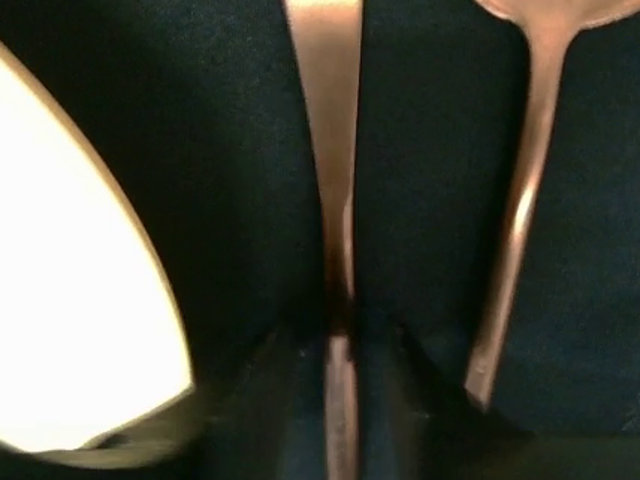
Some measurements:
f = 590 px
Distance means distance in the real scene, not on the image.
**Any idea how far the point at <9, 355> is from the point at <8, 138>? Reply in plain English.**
Around 5.7cm.

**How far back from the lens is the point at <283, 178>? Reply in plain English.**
Approximately 12.3cm.

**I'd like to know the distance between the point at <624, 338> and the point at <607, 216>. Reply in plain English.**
Roughly 3.6cm in a straight line.

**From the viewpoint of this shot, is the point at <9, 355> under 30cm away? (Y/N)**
Y

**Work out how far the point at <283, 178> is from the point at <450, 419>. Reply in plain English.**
roughly 6.2cm

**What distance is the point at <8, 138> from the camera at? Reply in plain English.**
Looks like 11.1cm.

